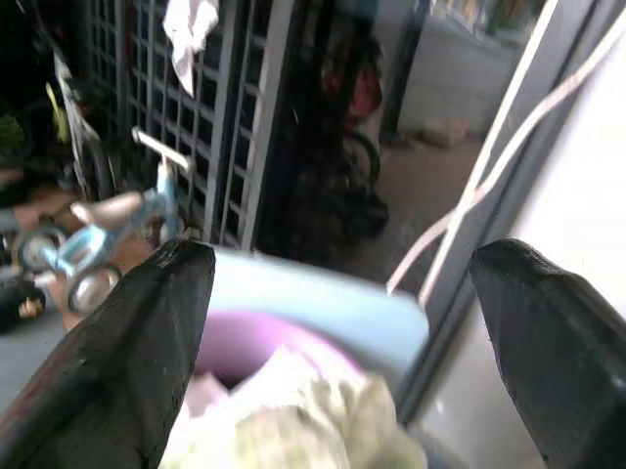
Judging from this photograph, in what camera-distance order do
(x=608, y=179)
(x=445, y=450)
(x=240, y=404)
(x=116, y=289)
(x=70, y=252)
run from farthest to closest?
(x=70, y=252)
(x=445, y=450)
(x=608, y=179)
(x=240, y=404)
(x=116, y=289)

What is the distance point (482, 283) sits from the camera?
9.8 cm

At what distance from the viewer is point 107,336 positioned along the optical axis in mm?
61

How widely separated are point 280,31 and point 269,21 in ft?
0.161

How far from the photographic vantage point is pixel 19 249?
1.274 meters

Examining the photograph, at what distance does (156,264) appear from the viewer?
7.9 cm

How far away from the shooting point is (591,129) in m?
0.658

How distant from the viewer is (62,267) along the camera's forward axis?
1.231 metres

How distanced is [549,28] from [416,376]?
2.422 ft

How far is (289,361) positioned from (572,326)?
1.464ft

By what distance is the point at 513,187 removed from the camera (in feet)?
2.331

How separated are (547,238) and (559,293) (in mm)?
769

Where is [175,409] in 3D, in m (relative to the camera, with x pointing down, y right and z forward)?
(0.037, -0.028, 0.080)

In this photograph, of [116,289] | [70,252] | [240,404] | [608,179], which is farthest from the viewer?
[70,252]

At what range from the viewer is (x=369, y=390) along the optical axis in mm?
340

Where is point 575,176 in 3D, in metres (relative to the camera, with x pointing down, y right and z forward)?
(-0.087, 0.451, 0.685)

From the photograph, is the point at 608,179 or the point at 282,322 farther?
the point at 608,179

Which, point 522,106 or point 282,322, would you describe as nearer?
point 282,322

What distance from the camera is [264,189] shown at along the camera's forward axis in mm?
1260

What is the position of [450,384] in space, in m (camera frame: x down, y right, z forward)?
(0.368, 0.321, 0.929)

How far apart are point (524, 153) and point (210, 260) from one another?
722 millimetres

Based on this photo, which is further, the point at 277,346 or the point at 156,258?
the point at 277,346

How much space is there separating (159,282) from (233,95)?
1236 millimetres
